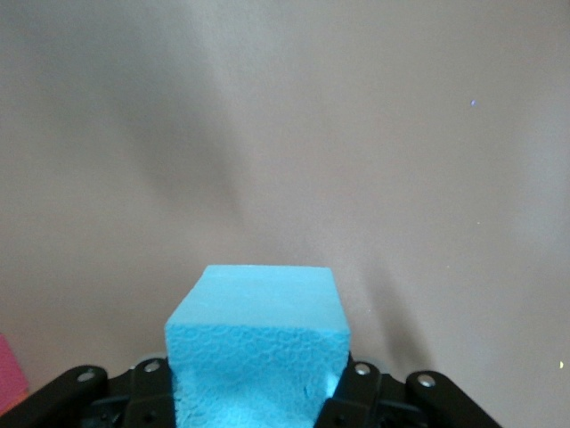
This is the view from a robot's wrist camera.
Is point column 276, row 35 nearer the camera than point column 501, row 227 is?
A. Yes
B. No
A
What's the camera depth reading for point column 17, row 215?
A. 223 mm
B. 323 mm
B
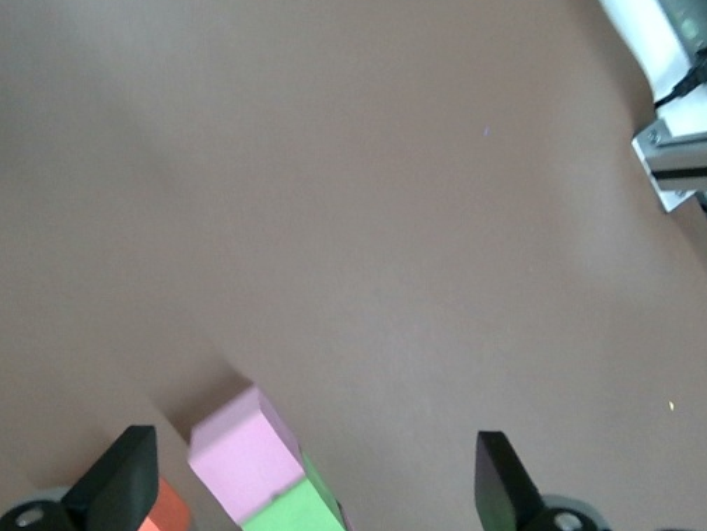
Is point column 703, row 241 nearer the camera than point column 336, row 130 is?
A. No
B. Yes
A
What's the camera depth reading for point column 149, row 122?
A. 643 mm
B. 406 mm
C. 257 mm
B
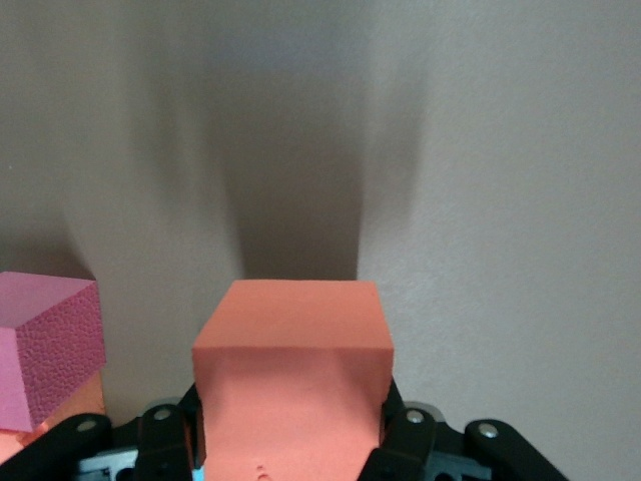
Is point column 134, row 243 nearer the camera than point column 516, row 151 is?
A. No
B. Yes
A
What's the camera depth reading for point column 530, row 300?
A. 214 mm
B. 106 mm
A
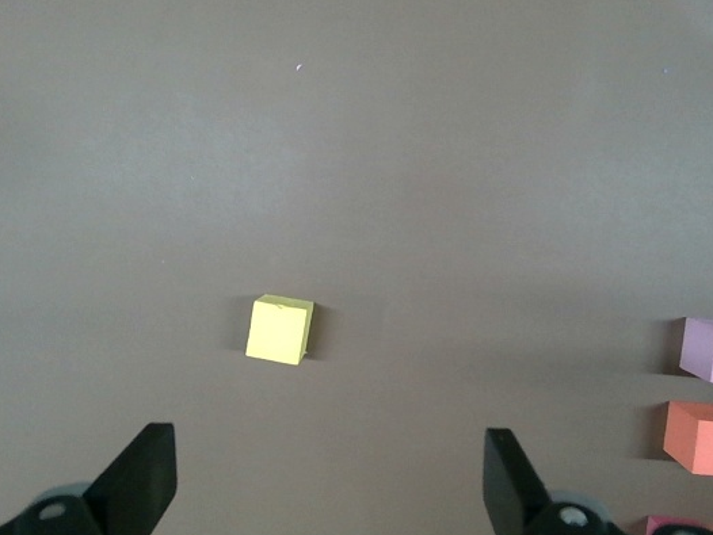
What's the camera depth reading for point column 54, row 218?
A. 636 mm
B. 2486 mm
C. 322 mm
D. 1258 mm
A
